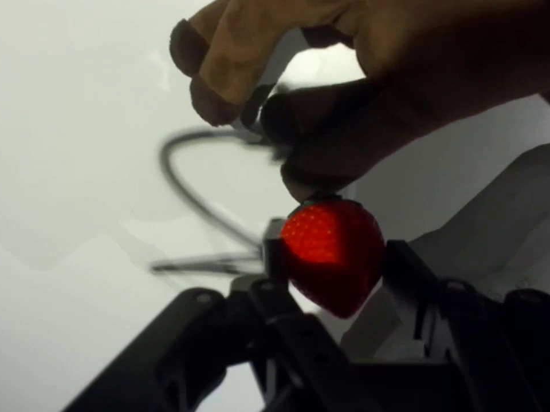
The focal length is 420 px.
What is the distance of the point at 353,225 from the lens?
0.155m

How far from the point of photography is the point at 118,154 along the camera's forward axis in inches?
10.16

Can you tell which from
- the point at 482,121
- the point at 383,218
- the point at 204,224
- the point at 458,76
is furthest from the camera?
the point at 204,224

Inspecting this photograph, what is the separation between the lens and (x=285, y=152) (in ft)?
0.782

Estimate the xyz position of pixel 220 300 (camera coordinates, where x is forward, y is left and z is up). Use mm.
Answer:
(118, 16, -27)

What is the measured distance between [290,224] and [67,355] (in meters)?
0.257

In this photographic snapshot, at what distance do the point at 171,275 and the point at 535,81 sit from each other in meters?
0.225

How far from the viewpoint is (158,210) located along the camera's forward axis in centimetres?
26.5

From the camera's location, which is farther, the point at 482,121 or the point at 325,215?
the point at 482,121

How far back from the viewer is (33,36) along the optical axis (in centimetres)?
24.6

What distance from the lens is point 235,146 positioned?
246 millimetres

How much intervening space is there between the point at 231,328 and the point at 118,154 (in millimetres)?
179

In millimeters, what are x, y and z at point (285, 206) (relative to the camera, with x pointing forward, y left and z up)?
(251, -6, -1)

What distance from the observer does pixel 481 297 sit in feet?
0.409

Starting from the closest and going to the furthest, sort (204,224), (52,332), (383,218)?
(383,218)
(204,224)
(52,332)

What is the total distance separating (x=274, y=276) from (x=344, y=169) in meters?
0.057

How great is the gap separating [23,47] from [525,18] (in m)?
0.260

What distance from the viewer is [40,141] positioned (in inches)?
10.50

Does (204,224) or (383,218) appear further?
(204,224)

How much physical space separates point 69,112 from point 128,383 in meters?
0.218

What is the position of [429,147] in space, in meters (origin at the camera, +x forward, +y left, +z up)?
(0.221, -0.080, 0.030)

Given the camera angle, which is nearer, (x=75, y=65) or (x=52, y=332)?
(x=75, y=65)

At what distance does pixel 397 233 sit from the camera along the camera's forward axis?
9.43 inches
